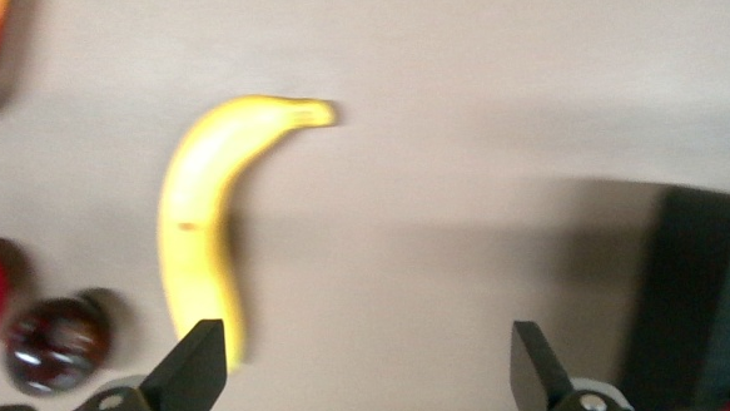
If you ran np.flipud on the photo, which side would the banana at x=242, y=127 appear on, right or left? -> left
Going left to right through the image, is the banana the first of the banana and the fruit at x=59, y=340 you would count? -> no
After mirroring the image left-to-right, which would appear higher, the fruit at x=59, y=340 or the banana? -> the banana
